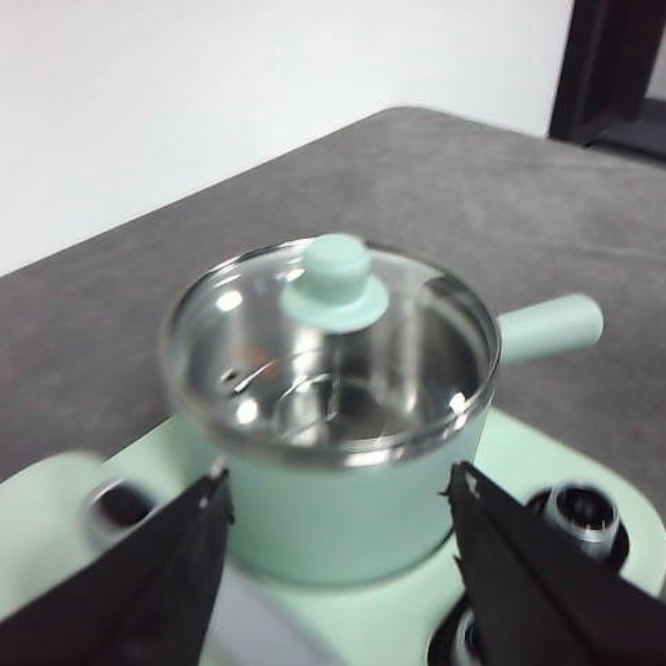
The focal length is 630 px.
Prompt: The steamer located at x=332, y=458: still ahead of the fingertips after they advance 20 cm in the direction they face?
Response: No.

Prompt: Sideways distance, fingertips to the steamer located at x=332, y=458, in centimetres?
Response: Left by 0.5 cm.

